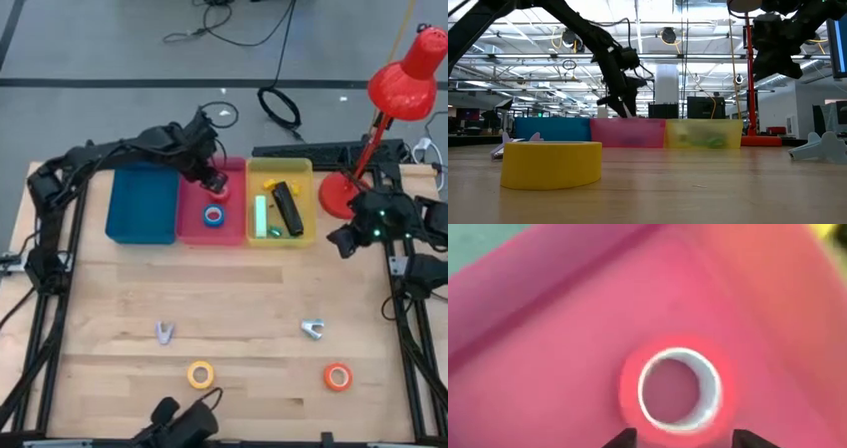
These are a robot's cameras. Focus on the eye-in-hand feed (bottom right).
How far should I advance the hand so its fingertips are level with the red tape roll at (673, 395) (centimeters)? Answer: The red tape roll at (673, 395) is 7.2 cm ahead.
